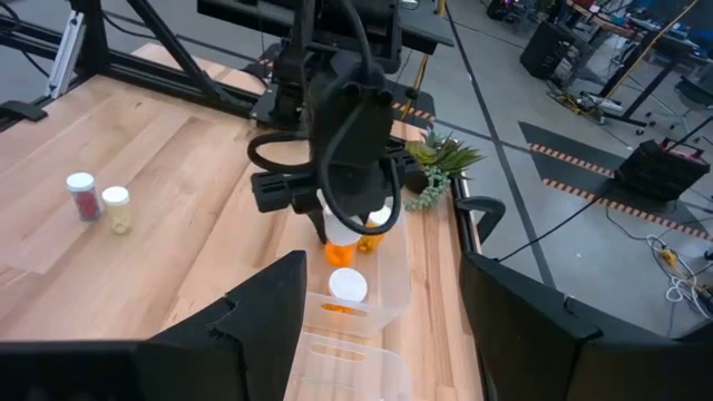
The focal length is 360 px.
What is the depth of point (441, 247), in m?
0.607
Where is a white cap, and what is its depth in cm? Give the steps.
Position in the image: (348, 282)
Endpoints: (329, 280), (367, 288)
Apparent size = √((367 − 329)² + (288 − 280)²) = 39 px
True size ≈ 4.6 cm
Distance from the camera = focal length × true size ÷ apparent size = 360 × 4.6 ÷ 39 = 42.5 cm
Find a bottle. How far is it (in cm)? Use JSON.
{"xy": [115, 195], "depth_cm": 42.2}
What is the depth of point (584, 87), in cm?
422.5
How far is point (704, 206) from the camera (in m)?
3.126
